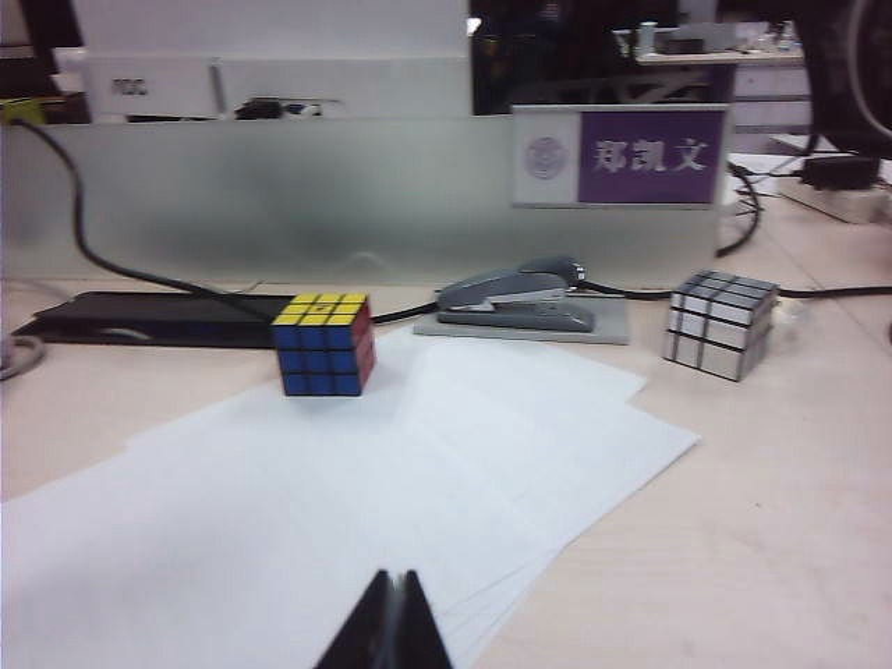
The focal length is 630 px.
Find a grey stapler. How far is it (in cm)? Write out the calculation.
Location: (524, 296)
Edge pixels: (439, 294), (566, 294)
Size in pixels = 566 - 439 = 127 px
Actual size ~ 10.8 cm
Depth = focal length * actual size / size in pixels = 630 * 10.8 / 127 = 53.6 cm
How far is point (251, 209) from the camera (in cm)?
64.9
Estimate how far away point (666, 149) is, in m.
0.550
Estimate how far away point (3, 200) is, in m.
0.672
